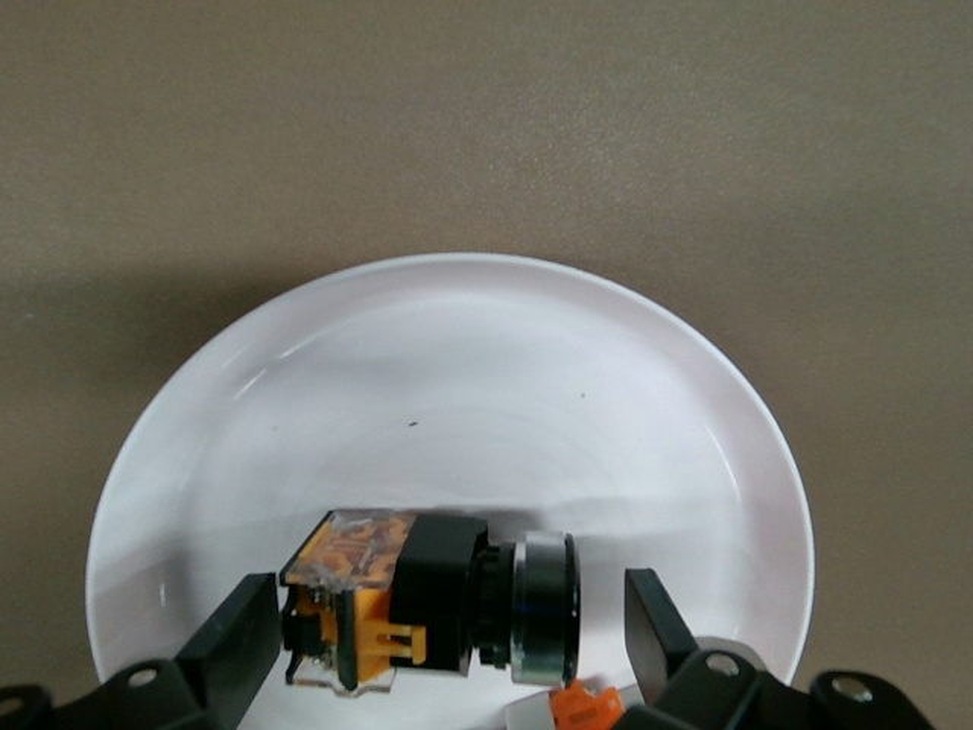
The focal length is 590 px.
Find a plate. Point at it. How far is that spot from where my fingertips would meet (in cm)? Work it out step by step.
Where the fingertips would meet: pixel (450, 581), depth ≈ 16.4 cm
Plate: pixel (522, 394), depth ≈ 15.6 cm
Forward = object depth − fingertip depth = 15.6 − 16.4 = -0.8 cm
Right of the fingertips ≈ 1.9 cm
Down from the fingertips ≈ -5.3 cm
Straight-line distance = √(forward² + right² + down²) = √((-0.8)² + 1.9² + (-5.3)²) = 5.7 cm
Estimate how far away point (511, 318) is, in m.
0.148
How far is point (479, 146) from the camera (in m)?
0.145
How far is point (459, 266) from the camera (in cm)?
13.8
